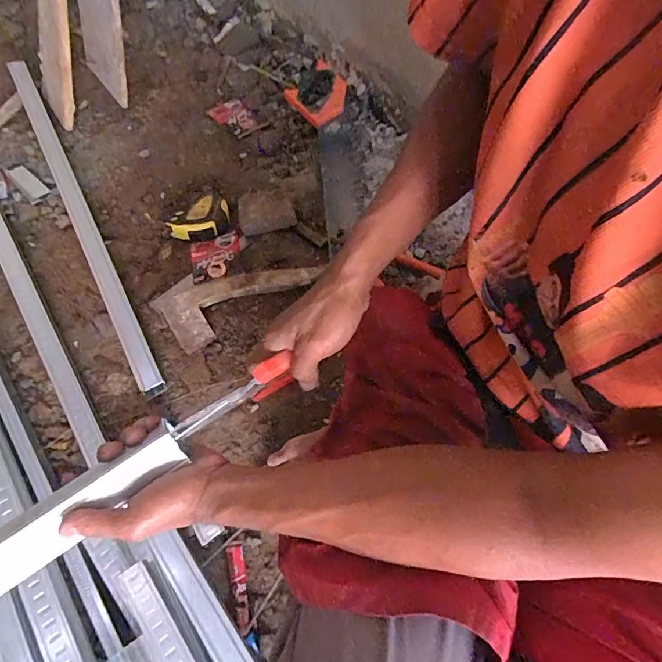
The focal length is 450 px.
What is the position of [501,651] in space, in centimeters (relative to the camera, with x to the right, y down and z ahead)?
(9.8, 18.5, 25.6)

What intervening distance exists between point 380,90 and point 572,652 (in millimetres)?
922

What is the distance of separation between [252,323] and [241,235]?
17.9 centimetres

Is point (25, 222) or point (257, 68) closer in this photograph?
point (25, 222)

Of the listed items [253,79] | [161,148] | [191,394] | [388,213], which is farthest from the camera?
[253,79]

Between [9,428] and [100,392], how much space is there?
0.125 metres

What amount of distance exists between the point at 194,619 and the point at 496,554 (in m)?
0.410

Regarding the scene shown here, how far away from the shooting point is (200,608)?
1.654ft

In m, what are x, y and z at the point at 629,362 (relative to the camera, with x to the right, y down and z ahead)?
(0.139, 0.015, 0.214)

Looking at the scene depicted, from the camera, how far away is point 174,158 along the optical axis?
925 millimetres

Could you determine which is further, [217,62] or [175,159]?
[217,62]

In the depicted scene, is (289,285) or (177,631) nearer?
(177,631)

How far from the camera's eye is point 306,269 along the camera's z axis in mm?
734

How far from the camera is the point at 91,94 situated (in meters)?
1.015

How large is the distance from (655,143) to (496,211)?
4.02 inches

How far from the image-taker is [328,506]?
0.299 metres

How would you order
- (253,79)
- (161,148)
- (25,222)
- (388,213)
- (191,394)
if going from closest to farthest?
(388,213), (191,394), (25,222), (161,148), (253,79)

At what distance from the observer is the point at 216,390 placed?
684 mm

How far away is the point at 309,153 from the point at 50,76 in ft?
1.814

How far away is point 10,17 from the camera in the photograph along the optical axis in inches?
44.30

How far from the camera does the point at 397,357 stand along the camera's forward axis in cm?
41.7

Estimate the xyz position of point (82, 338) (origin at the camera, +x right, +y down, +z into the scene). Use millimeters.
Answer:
(-412, 12, 721)

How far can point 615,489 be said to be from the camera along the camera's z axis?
223 millimetres
